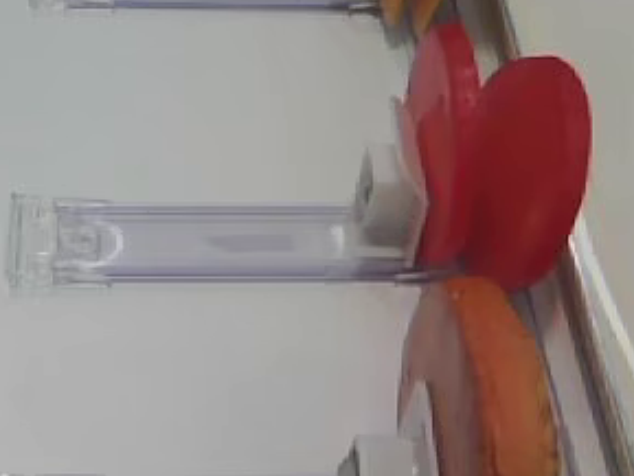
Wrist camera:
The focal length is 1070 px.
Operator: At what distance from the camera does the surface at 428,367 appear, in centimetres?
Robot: Close to 30 cm.
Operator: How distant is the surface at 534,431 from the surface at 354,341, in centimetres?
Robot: My estimate is 13 cm.
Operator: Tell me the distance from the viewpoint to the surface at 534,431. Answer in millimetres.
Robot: Its depth is about 253 mm.
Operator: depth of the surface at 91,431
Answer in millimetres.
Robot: It's about 344 mm away.
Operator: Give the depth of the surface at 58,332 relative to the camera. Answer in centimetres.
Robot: Close to 37 cm.
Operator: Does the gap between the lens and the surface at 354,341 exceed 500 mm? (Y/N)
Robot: N
